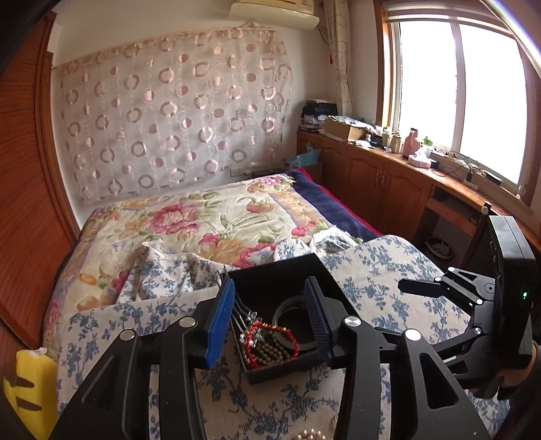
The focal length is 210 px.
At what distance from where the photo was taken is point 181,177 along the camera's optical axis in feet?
5.947

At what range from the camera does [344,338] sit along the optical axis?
7.2cm

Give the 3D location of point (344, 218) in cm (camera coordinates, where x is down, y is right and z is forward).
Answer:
(-6.1, 37.1, 99.6)

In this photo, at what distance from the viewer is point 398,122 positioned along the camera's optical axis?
4.809 feet

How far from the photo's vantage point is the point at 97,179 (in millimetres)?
1402

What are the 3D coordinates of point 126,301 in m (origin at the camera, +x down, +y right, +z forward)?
(0.219, -0.445, 0.506)

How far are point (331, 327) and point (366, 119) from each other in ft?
6.995

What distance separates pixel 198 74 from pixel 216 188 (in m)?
1.132

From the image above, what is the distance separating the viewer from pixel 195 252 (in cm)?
75.6

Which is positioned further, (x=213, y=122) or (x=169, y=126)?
(x=213, y=122)

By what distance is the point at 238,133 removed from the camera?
1.828 metres

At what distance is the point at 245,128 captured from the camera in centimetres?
181.7

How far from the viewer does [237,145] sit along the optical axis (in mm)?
1885

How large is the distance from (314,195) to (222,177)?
3.755 feet

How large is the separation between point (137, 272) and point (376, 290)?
73.8 centimetres

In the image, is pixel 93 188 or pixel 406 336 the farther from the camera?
pixel 93 188

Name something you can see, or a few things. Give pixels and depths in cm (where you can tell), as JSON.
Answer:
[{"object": "yellow cushion", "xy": [30, 389]}, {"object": "red cord bracelet", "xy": [267, 327]}, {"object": "pearl strand", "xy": [311, 435]}, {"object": "bed", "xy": [210, 220], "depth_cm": 98.5}, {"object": "green jade bangle", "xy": [287, 306]}, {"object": "black open box", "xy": [271, 271], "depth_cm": 25.8}]

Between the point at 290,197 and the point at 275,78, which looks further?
the point at 275,78
